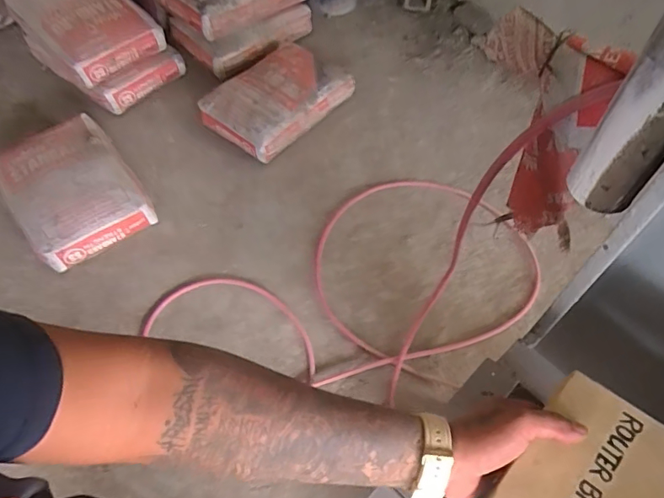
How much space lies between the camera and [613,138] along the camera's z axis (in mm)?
365

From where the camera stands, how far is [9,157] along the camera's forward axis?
1.705 metres

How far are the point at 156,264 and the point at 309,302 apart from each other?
0.540 meters

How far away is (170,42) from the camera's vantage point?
1.887 m

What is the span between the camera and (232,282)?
1.636 meters

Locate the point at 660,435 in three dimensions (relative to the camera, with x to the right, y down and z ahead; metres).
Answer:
(0.287, 0.163, 0.387)

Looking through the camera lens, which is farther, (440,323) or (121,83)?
(121,83)

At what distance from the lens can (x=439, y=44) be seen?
214.5 centimetres

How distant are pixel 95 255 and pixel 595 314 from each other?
1.536 meters

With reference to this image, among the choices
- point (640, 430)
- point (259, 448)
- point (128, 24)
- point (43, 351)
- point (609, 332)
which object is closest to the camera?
point (43, 351)

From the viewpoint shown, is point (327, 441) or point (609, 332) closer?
point (327, 441)

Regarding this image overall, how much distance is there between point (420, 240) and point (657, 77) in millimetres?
1442

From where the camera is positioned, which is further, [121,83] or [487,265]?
[121,83]

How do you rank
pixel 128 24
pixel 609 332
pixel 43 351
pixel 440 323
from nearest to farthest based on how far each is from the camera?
pixel 43 351, pixel 609 332, pixel 440 323, pixel 128 24

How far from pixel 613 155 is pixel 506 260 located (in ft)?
4.472

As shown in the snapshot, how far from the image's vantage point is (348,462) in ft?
1.179

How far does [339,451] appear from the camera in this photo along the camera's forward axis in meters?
0.357

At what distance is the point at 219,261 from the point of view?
168.6 cm

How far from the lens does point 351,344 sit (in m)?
1.583

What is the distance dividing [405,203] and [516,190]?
1.112 meters

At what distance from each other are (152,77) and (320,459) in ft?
6.011

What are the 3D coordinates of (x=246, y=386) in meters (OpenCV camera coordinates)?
(-0.062, 0.102, 0.351)

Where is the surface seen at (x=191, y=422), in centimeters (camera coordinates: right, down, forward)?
(-9.6, 12.1, 33.1)
